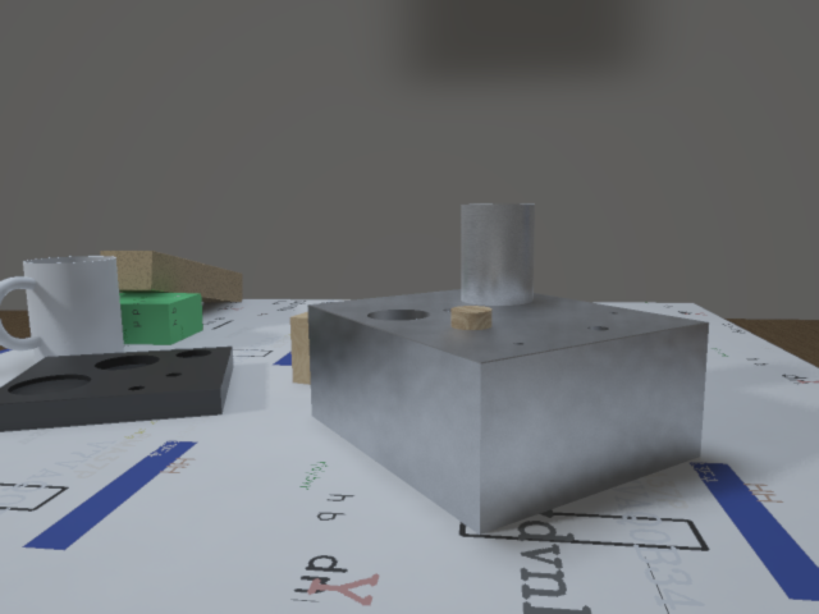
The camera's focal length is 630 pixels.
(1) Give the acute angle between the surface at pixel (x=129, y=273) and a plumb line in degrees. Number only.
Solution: 12
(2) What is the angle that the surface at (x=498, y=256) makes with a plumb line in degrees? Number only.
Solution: 0
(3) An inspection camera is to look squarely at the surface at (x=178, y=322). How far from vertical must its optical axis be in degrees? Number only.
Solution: 90
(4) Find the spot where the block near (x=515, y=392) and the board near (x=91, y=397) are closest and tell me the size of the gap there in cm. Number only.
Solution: 5.8
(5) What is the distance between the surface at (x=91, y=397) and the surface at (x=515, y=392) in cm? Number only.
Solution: 27.4
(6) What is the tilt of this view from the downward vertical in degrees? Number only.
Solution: 81
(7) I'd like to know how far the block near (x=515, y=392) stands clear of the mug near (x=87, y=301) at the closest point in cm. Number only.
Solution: 25.2
